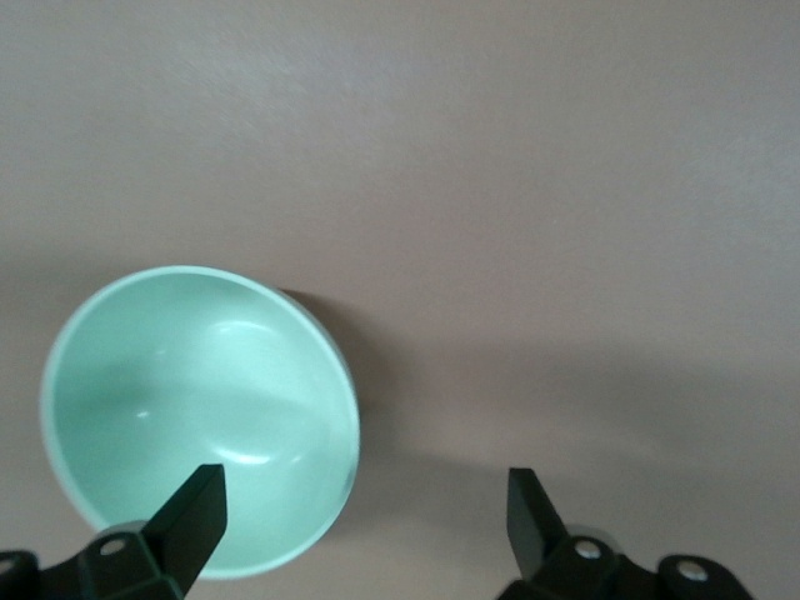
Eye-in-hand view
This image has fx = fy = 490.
Would the gripper still be short of the pale green bowl at (184,368) after advancing 6.7 inches in the direction it points? (Y/N)

N.

Should the hand be moved left or right to match up with the pale green bowl at (184,368)?

Left.

Please tell me how far I should go up or down in the end effector's frame to center on the pale green bowl at (184,368). Answer in inches.

Up 0.7 inches.

